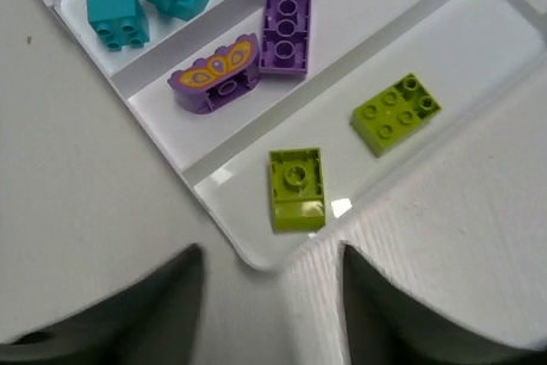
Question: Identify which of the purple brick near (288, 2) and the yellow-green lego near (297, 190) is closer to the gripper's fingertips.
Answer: the yellow-green lego

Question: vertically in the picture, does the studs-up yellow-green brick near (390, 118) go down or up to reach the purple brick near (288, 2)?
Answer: up

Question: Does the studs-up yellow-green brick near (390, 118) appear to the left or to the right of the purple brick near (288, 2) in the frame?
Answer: right

